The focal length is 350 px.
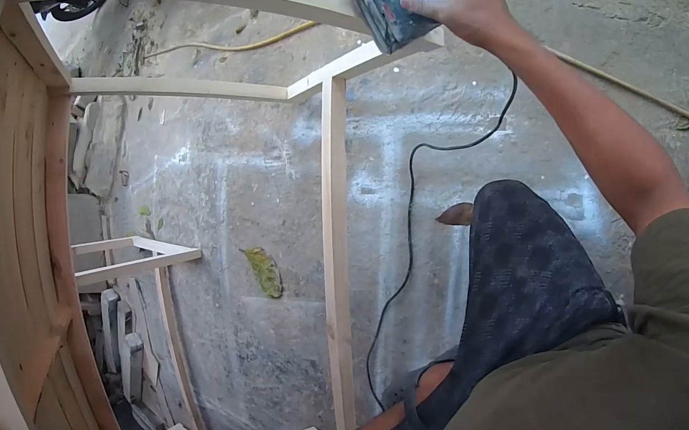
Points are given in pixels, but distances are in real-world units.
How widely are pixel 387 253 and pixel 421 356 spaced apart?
29.1cm

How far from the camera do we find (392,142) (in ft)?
2.787

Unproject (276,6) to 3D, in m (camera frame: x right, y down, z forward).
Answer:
(-0.095, -0.261, 0.385)

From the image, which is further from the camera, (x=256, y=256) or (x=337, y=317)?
(x=256, y=256)

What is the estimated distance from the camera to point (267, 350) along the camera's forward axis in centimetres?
113.2

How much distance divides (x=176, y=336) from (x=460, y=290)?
1.256 meters

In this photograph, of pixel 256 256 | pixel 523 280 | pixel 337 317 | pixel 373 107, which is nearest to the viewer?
pixel 523 280

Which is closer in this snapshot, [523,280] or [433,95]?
[523,280]

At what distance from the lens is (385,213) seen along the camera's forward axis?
0.868 meters

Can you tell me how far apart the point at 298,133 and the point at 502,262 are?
671mm

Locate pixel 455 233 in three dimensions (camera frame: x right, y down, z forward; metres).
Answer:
(0.258, 0.044, 0.791)

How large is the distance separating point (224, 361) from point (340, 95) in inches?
43.73

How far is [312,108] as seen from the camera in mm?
952

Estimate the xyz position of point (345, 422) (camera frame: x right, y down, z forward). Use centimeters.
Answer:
(-1.3, 53.3, 79.2)

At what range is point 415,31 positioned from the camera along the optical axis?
409mm

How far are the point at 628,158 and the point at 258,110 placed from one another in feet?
3.257

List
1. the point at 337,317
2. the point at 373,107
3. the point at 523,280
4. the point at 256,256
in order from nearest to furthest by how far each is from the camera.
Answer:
the point at 523,280 → the point at 337,317 → the point at 373,107 → the point at 256,256

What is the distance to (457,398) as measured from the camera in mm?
474

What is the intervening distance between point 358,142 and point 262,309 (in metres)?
0.622

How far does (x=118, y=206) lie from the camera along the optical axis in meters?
1.572

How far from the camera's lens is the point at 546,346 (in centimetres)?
43.8

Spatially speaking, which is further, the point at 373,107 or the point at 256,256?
the point at 256,256

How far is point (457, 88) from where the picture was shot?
752mm
